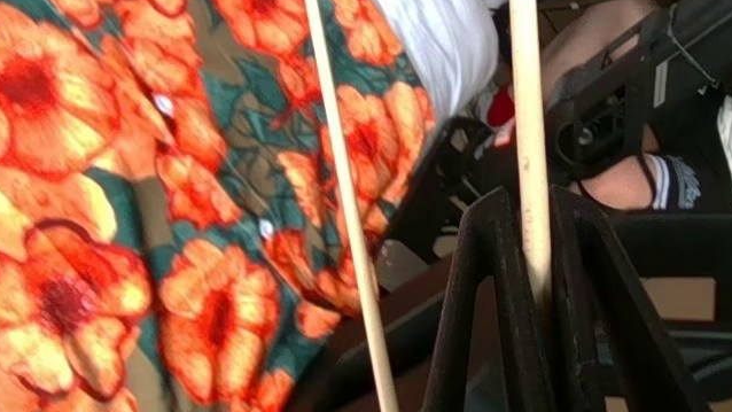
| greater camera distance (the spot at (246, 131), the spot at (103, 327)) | the spot at (246, 131) |
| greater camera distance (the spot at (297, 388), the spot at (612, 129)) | the spot at (612, 129) |
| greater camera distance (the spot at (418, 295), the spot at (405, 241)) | the spot at (405, 241) |
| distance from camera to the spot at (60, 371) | 16 in |
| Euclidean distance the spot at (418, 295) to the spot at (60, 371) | 8 in |
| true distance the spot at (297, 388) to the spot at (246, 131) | 8 in |
